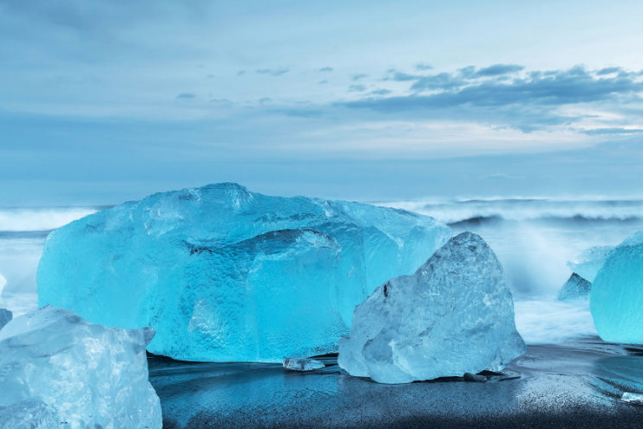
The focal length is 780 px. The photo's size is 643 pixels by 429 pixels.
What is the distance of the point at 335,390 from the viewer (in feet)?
11.3

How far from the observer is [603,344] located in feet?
15.6

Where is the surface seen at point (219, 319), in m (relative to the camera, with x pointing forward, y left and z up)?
(4.43, 0.56, -0.59)

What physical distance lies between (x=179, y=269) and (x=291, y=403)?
164cm

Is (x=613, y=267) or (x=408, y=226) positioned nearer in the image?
(x=613, y=267)

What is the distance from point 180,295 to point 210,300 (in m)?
0.21

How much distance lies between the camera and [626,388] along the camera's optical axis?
10.4 feet

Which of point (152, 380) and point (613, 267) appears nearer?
point (152, 380)

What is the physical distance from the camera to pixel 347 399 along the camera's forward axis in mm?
3247

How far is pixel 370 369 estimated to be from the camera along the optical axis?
12.1ft

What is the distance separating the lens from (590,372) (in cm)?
365

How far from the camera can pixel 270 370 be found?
4.03 metres

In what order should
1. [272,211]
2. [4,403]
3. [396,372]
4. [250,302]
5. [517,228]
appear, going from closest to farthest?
[4,403]
[396,372]
[250,302]
[272,211]
[517,228]

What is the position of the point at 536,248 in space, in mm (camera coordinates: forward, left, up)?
(9019, -2530, -395)

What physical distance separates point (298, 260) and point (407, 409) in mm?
1656

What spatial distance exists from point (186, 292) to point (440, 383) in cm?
169

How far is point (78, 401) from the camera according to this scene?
247 cm

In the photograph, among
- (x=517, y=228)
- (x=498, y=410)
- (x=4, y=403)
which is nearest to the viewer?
(x=4, y=403)

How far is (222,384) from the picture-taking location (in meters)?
3.68

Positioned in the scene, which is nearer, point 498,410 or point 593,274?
point 498,410

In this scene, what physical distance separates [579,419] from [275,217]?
2.80 m

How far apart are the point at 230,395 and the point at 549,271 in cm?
527

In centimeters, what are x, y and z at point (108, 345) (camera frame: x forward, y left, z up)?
(268, 70, -44)
